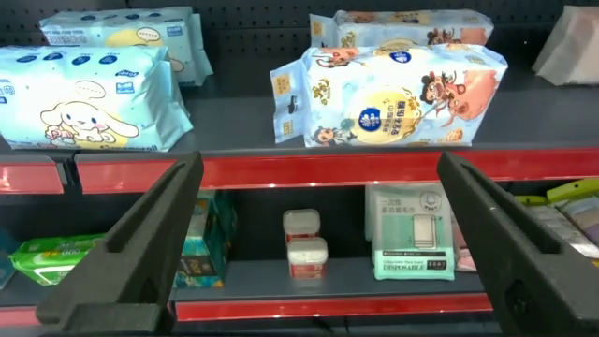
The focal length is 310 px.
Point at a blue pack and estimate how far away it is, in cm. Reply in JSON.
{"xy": [89, 98], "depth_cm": 32.9}
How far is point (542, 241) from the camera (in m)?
0.082
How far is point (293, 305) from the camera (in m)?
0.646
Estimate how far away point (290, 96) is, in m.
0.353
